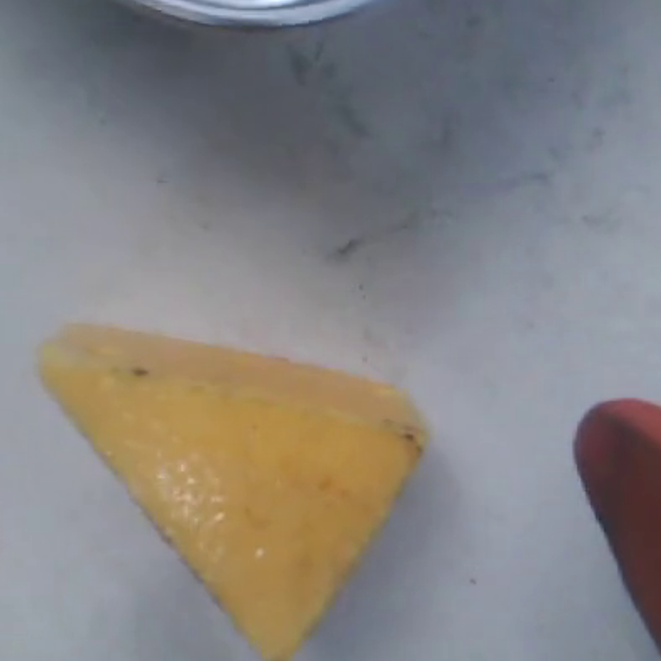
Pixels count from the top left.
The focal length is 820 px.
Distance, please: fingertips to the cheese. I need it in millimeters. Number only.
11
